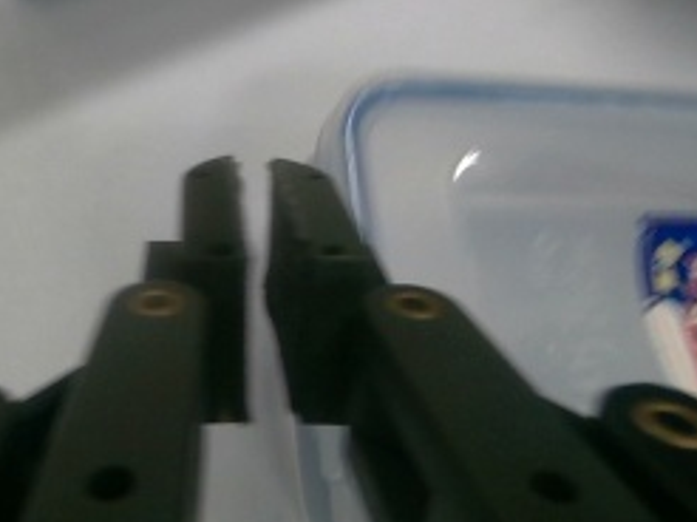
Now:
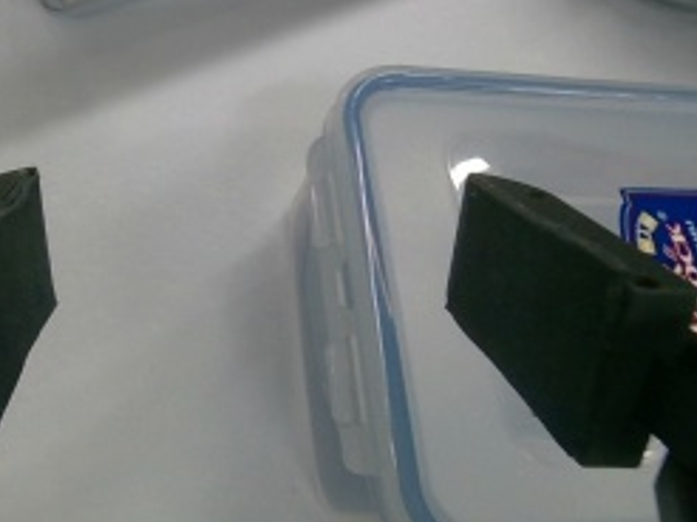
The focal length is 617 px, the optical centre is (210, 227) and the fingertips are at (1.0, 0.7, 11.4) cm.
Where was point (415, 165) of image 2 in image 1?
[416, 186]
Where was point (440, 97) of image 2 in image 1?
[446, 108]
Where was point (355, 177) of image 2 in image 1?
[349, 198]
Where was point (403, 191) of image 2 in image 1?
[402, 216]
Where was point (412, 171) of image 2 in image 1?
[412, 193]
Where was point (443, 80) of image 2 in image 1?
[450, 88]
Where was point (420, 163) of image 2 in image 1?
[422, 183]
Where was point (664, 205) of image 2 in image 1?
[690, 231]
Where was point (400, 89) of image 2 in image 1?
[404, 98]
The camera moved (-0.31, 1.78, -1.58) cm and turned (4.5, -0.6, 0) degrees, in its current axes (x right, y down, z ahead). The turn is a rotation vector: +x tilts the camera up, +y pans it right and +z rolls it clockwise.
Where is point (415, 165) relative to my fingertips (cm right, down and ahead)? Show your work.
Same point in image 1: (416, 186)
Lens distortion: small
With the camera's turn undone = (416, 186) rotated by (-4.5, 0.6, 0) degrees = (423, 234)
Disparity in y = 234 - 165 = 69 px
Pixels from centre = 234 - 227 = 7 px
Depth = (focal length * move down - pixels from centre * move ahead) / disparity = (617 * 1.78 - 7 * (-1.58)) / 69 = (1098.26 - (-11.06)) / 69 = 1109.32 / 69 = 16.1 cm
Right of the camera = (x - centre x) * depth / focal length = (415 - 210) * 16.1 / 617 = 5.3 cm
Down from the camera = (y - centre y) * depth / focal length = (165 - 227) * 16.1 / 617 = -1.6 cm
Offset = (right, down, depth) - fingertips = (5.3, -1.6, 16.1) - (1.0, 0.7, 11.4) = (4.3, -2.3, 4.7) cm
Between the fingers? no
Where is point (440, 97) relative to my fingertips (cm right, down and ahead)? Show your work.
Same point in image 1: (446, 108)
Lens distortion: small
With the camera's turn undone = (446, 108) rotated by (-4.5, 0.6, 0) degrees = (451, 157)
Disparity in y = 157 - 97 = 60 px
Pixels from centre = 157 - 227 = -70 px
Depth = (focal length * move down - pixels from centre * move ahead) / disparity = (617 * 1.78 - (-70) * (-1.58)) / 60 = (1098.26 - 110.6) / 60 = 987.66 / 60 = 16.5 cm
Right of the camera = (x - centre x) * depth / focal length = (440 - 210) * 16.5 / 617 = 6.2 cm
Down from the camera = (y - centre y) * depth / focal length = (97 - 227) * 16.5 / 617 = -3.5 cm
Offset = (right, down, depth) - fingertips = (6.2, -3.5, 16.5) - (1.0, 0.7, 11.4) = (5.2, -4.2, 5.1) cm
Between the fingers? no
